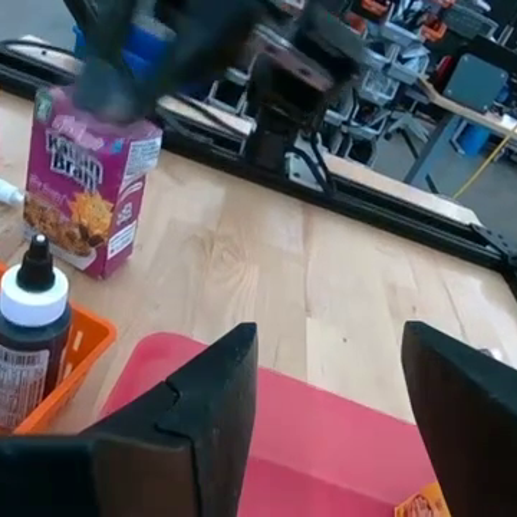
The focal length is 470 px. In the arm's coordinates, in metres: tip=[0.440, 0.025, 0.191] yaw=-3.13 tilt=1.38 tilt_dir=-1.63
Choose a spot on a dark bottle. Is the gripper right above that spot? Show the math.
Dark bottle: at (30, 310)
Spot straight below the gripper: below the picture
Offset right in the picture: about -0.094 m
Offset up in the picture: about 0.074 m
Picture right, in the arm's axes = (cos(yaw), sin(yaw)) = (cos(-3.13), sin(-3.13)) = (-1.000, -0.012)
Picture up, in the arm's axes = (-sin(yaw), cos(yaw)) = (0.012, -1.000)
Move = offset right * picture right + offset up * picture up = -0.094 * (-1.000, -0.012) + 0.074 * (0.012, -1.000) = (0.095, -0.073) m
Target = tip + move = (0.440, 0.025) + (0.095, -0.073) = (0.535, -0.048) m
Length of the move = sqrt(0.095^2 + (-0.073)^2) = 0.120 m
Lined up (within 0.02 m)? 0.120 >= 0.02, so no
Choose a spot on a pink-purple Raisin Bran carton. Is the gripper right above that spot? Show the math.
Pink-purple Raisin Bran carton: at (91, 155)
Spot straight below the gripper: below the picture
Offset right in the picture: about -0.115 m
Offset up in the picture: about 0.199 m
Picture right, in the arm's axes = (cos(yaw), sin(yaw)) = (cos(-3.13), sin(-3.13)) = (-1.000, -0.012)
Picture up, in the arm's axes = (-sin(yaw), cos(yaw)) = (0.012, -1.000)
Move = offset right * picture right + offset up * picture up = -0.115 * (-1.000, -0.012) + 0.199 * (0.012, -1.000) = (0.117, -0.198) m
Target = tip + move = (0.440, 0.025) + (0.117, -0.198) = (0.557, -0.173) m
Length of the move = sqrt(0.117^2 + (-0.198)^2) = 0.230 m
Lined up (within 0.02 m)? 0.230 >= 0.02, so no
